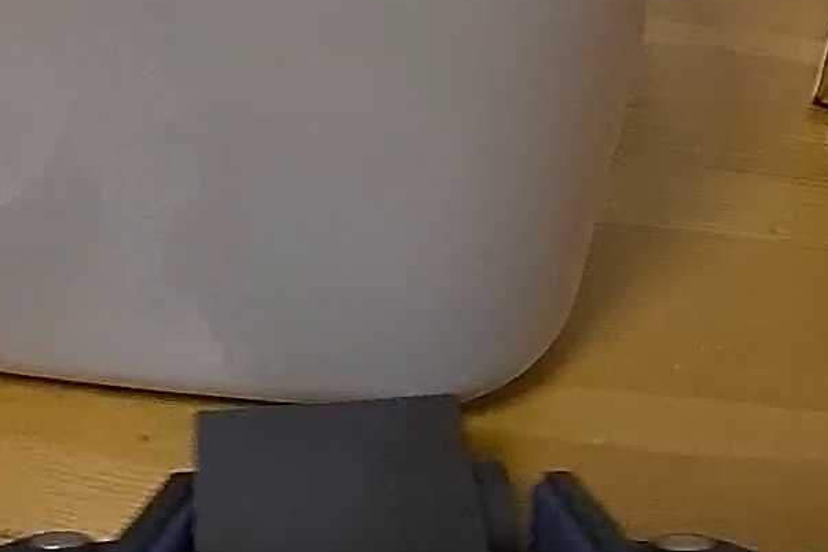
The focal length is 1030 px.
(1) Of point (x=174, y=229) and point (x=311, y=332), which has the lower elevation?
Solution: Point (x=311, y=332).
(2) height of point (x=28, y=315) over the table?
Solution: 1.1 inches.
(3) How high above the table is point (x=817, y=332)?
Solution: 0.0 inches.
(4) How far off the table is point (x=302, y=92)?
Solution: 3.1 inches.
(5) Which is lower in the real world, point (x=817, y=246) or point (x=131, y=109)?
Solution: Point (x=817, y=246).
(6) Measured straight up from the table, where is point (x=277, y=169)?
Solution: 2.6 inches.
